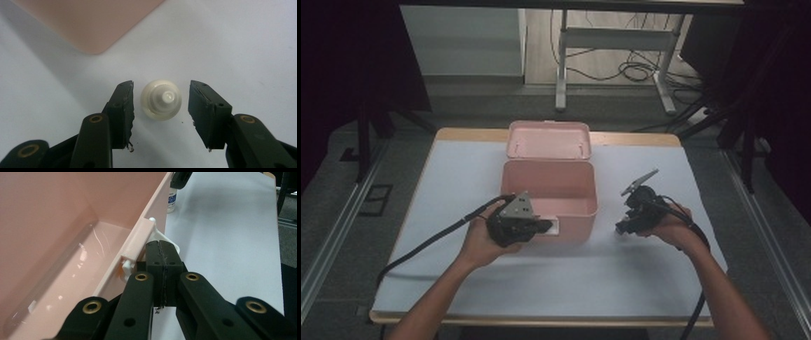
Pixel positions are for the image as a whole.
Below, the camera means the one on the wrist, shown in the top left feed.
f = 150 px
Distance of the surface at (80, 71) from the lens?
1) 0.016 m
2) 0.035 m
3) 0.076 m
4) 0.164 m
4) 0.164 m
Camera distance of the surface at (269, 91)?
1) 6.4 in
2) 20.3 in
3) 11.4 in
1) 6.4 in
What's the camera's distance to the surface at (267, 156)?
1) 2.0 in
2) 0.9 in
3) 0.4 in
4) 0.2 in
1) 2.0 in
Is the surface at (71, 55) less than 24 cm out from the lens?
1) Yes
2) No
1) Yes
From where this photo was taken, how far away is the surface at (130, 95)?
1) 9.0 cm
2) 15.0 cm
1) 9.0 cm
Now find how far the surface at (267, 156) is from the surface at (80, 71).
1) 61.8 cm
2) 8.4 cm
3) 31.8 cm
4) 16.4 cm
4) 16.4 cm
